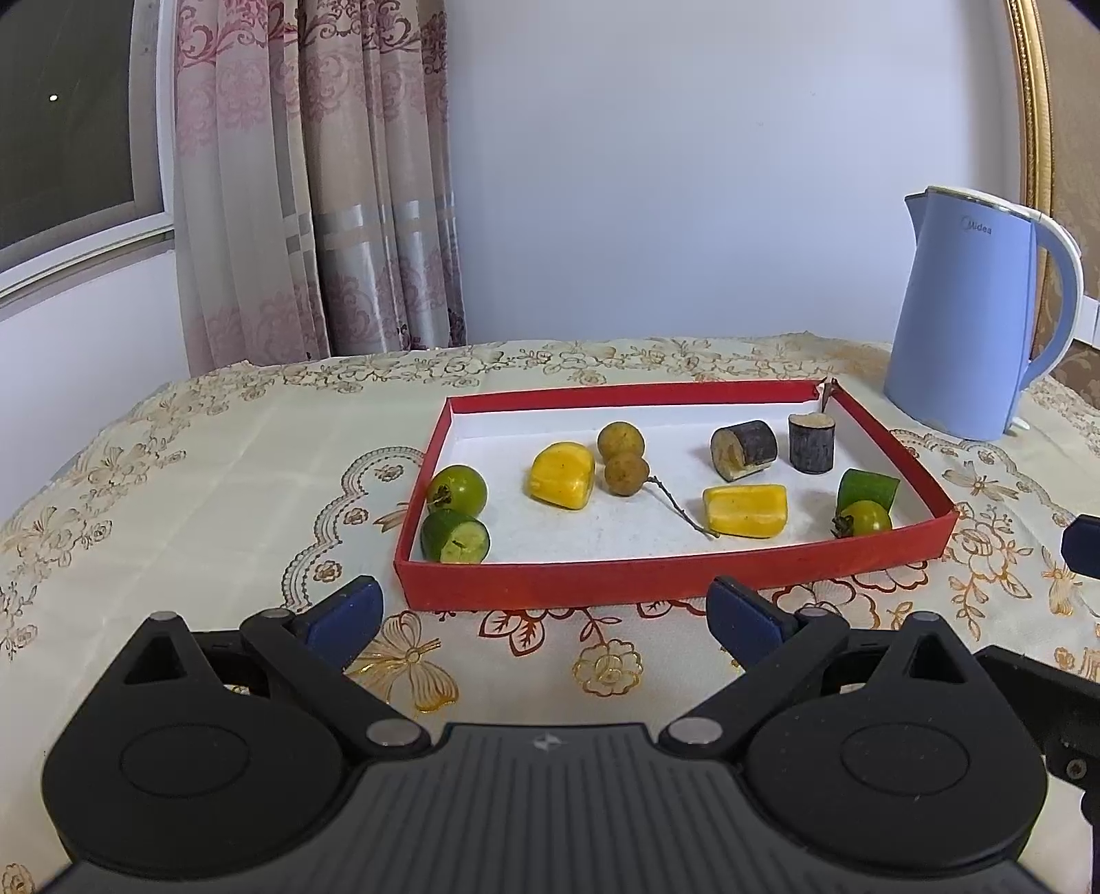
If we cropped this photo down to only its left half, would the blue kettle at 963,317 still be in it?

No

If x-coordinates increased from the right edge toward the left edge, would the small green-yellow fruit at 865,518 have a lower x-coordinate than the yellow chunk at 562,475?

Yes

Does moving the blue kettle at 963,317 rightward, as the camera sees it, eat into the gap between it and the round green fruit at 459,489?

No

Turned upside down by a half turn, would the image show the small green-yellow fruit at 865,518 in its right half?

No

